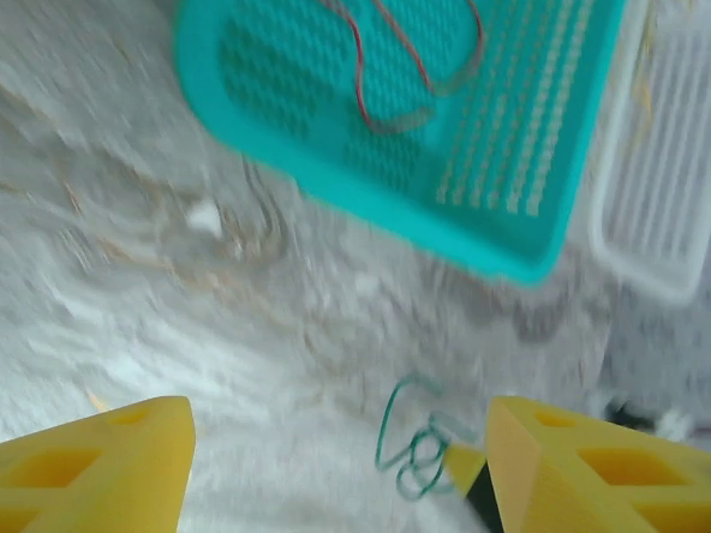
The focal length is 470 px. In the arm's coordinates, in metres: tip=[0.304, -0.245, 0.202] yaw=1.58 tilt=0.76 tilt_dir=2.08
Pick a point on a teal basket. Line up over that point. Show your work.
Teal basket: pixel (477, 185)
Where the gripper would land: (104, 285)
Offset right in the picture ≈ 0.239 m
Offset up in the picture ≈ 0.051 m
Picture right, in the arm's axes = (cos(yaw), sin(yaw)) = (cos(1.58), sin(1.58)) = (-0.009, 1.000)
Picture up, in the arm's axes = (-sin(yaw), cos(yaw)) = (-1.000, -0.009)
Move = offset right × picture right + offset up × picture up = 0.239 × (-0.009, 1.000) + 0.051 × (-1.000, -0.009) = (-0.053, 0.239) m
Goal = tip + move = (0.304, -0.245) + (-0.053, 0.239) = (0.251, -0.006) m
Distance to move = √((-0.053)² + 0.239²) = 0.245 m
Lined up before moving (within 0.02 m)? 0.245 ≥ 0.02, so no
